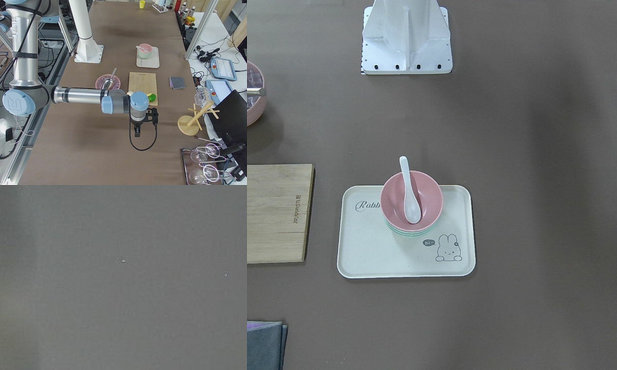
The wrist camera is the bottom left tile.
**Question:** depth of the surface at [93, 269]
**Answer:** about 39.4 centimeters

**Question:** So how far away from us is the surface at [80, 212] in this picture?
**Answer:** about 40.2 centimeters

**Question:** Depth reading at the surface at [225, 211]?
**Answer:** about 38.7 centimeters

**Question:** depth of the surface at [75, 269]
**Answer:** about 39.6 centimeters

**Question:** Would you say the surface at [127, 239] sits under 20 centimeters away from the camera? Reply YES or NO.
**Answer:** NO

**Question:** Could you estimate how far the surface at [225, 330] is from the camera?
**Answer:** about 37.4 centimeters

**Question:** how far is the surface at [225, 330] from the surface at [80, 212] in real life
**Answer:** about 16.2 centimeters

